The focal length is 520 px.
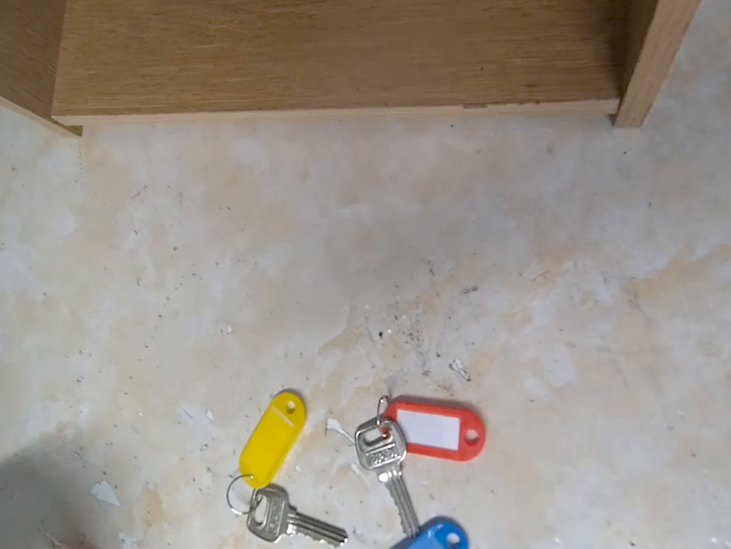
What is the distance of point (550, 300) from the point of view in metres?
0.235

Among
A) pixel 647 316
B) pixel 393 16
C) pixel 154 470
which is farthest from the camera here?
pixel 154 470

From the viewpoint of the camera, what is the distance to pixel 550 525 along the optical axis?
219 mm

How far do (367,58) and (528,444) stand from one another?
0.180 m

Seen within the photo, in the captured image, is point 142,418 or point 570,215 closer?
point 570,215

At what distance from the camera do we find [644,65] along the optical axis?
193 millimetres

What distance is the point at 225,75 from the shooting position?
0.274 m

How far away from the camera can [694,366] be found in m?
0.216

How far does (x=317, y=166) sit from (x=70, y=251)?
16.2cm

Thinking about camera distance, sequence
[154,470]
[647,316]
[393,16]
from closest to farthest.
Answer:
[647,316] → [393,16] → [154,470]

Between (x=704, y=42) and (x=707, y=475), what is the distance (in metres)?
0.170

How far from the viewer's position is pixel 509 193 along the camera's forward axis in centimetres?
24.8

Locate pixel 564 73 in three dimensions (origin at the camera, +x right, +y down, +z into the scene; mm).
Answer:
(83, -77, 231)

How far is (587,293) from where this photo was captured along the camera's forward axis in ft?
0.761

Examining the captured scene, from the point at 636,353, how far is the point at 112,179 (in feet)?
0.957

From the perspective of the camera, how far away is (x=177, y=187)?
0.983 ft

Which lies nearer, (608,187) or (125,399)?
(608,187)

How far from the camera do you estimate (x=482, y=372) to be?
9.36 inches

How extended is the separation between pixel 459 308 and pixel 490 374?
3.2 centimetres

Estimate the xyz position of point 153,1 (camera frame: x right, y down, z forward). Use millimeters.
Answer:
(-114, -135, 294)

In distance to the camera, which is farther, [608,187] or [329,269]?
[329,269]

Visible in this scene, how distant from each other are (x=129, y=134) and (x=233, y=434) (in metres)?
0.176

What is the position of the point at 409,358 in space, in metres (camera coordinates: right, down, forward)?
(0.021, 0.038, 0.248)
